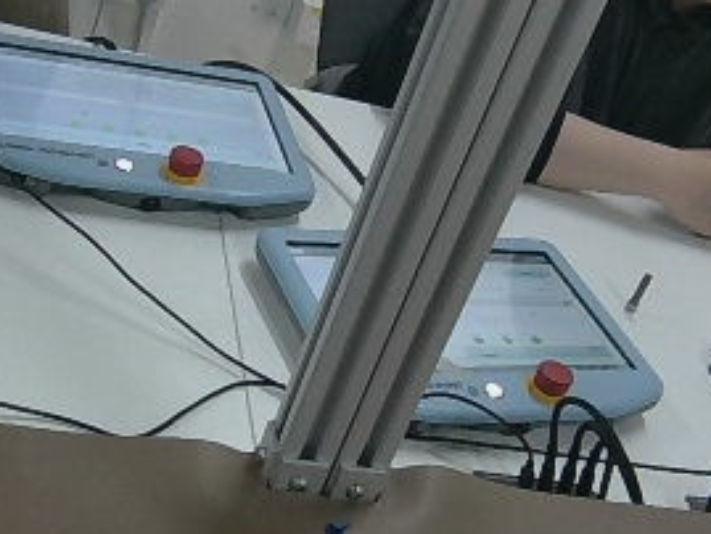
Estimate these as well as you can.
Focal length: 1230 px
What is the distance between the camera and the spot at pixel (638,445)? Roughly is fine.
The camera is 96 cm from the spot at pixel (638,445).
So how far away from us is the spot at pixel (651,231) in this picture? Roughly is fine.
Looks like 130 cm.
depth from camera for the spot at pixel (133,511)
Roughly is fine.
It's about 60 cm away.
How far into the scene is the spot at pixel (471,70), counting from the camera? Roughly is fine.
Looks like 52 cm.
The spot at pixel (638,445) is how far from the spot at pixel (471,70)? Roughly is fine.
About 53 cm, straight-line.
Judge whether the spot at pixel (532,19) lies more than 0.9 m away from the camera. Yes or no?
No.
